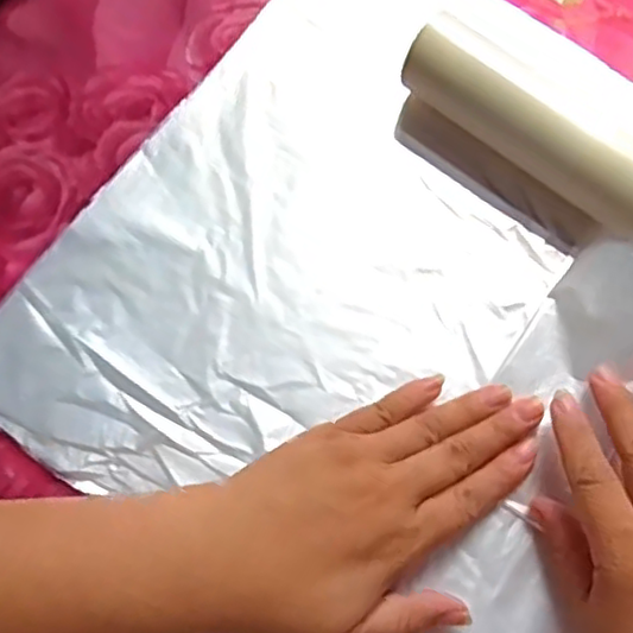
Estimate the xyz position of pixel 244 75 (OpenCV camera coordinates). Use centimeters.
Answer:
(-3.2, -11.5, 37.6)

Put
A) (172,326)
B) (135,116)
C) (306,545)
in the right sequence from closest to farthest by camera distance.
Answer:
(306,545) → (172,326) → (135,116)

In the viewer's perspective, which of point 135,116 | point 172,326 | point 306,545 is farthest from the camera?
point 135,116

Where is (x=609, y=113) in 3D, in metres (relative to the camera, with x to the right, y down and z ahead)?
(0.137, -0.093, 0.331)

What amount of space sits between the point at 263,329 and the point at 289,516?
0.10 meters

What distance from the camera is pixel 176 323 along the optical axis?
343 millimetres

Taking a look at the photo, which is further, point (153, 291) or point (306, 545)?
point (153, 291)

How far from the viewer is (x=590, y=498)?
0.862ft

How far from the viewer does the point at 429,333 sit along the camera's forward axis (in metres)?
0.33

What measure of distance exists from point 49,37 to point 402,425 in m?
0.26

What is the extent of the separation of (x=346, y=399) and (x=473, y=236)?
0.317 feet

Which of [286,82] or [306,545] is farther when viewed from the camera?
[286,82]

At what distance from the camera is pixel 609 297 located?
1.011 ft

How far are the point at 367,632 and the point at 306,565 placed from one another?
0.04 meters

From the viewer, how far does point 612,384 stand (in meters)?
0.29

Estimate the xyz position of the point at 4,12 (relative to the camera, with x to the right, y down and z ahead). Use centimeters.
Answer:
(-14.9, -14.7, 40.1)

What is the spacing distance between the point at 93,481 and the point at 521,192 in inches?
9.19

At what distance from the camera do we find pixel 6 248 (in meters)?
0.37

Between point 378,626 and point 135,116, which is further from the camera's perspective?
point 135,116

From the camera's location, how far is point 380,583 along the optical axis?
0.27m

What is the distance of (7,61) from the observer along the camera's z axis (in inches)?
15.41

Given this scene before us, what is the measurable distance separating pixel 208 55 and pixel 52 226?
11.2 centimetres

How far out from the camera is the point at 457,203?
346 mm
